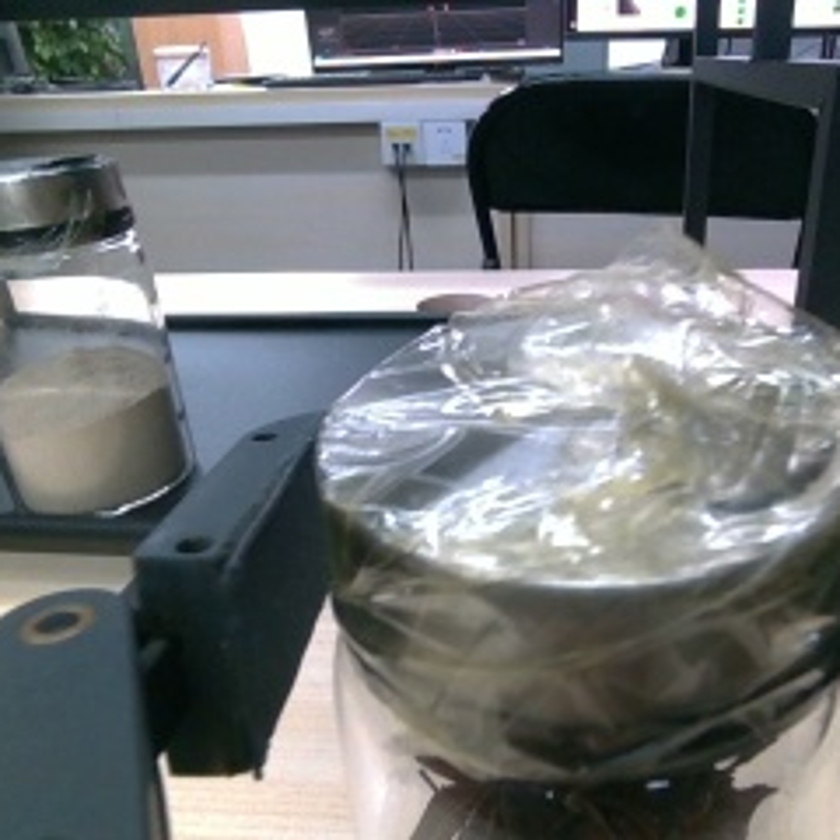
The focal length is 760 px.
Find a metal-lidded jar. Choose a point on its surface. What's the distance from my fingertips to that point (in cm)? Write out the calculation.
Where the fingertips would meet: pixel (558, 479), depth ≈ 11.2 cm
Metal-lidded jar: pixel (43, 281), depth ≈ 21.2 cm
Ahead = object depth - fingertip depth = 21.2 - 11.2 = 10.0 cm
Right of the fingertips ≈ -13.6 cm
Down from the fingertips ≈ -4.8 cm
Total distance = √(ahead² + right² + down²) = √(10.0² + (-13.6)² + (-4.8)²) = 17.5 cm
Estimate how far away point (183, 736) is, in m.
0.071
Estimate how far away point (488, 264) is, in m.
1.169
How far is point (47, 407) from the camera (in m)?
0.226
